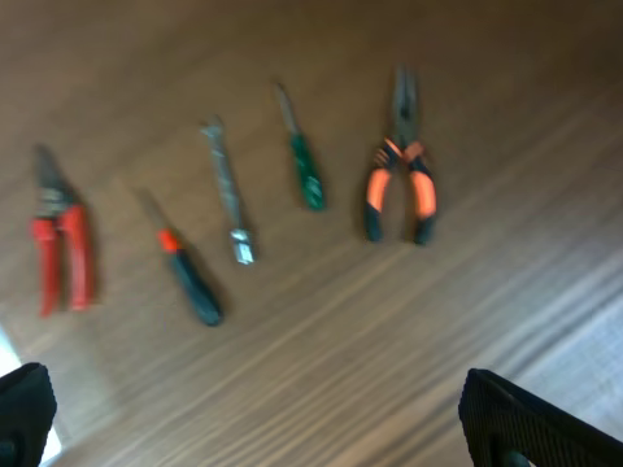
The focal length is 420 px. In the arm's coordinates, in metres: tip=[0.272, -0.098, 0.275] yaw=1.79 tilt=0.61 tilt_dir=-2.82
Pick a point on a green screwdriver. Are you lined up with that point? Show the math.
Green screwdriver: at (306, 173)
Spot straight below the gripper: (280, 326)
Offset right in the picture: about 0.025 m
Offset up in the picture: about 0.137 m
Picture right, in the arm's axes = (cos(yaw), sin(yaw)) = (cos(1.79), sin(1.79)) = (-0.217, 0.976)
Picture up, in the arm's axes = (-sin(yaw), cos(yaw)) = (-0.976, -0.217)
Move = offset right * picture right + offset up * picture up = 0.025 * (-0.217, 0.976) + 0.137 * (-0.976, -0.217) = (-0.139, -0.005) m
New position = tip + move = (0.272, -0.098) + (-0.139, -0.005) = (0.133, -0.103) m
Distance to move = sqrt((-0.139)^2 + (-0.005)^2) = 0.139 m
Lined up (within 0.02 m)? 0.139 >= 0.02, so no
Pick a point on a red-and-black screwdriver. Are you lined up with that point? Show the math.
Red-and-black screwdriver: at (203, 300)
Spot straight below the gripper: (280, 326)
Offset right in the picture: about -0.067 m
Offset up in the picture: about 0.023 m
Picture right, in the arm's axes = (cos(yaw), sin(yaw)) = (cos(1.79), sin(1.79)) = (-0.217, 0.976)
Picture up, in the arm's axes = (-sin(yaw), cos(yaw)) = (-0.976, -0.217)
Move = offset right * picture right + offset up * picture up = -0.067 * (-0.217, 0.976) + 0.023 * (-0.976, -0.217) = (-0.008, -0.070) m
New position = tip + move = (0.272, -0.098) + (-0.008, -0.070) = (0.264, -0.168) m
Distance to move = sqrt((-0.008)^2 + (-0.070)^2) = 0.070 m
Lined up (within 0.02 m)? 0.070 >= 0.02, so no
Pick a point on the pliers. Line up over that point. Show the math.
Pliers: at (61, 212)
Spot straight below the gripper: (280, 326)
Offset right in the picture: about -0.209 m
Offset up in the picture: about 0.107 m
Picture right, in the arm's axes = (cos(yaw), sin(yaw)) = (cos(1.79), sin(1.79)) = (-0.217, 0.976)
Picture up, in the arm's axes = (-sin(yaw), cos(yaw)) = (-0.976, -0.217)
Move = offset right * picture right + offset up * picture up = -0.209 * (-0.217, 0.976) + 0.107 * (-0.976, -0.217) = (-0.059, -0.227) m
New position = tip + move = (0.272, -0.098) + (-0.059, -0.227) = (0.213, -0.325) m
Distance to move = sqrt((-0.059)^2 + (-0.227)^2) = 0.235 m
Already lined up (within 0.02 m)? 0.235 >= 0.02, so no
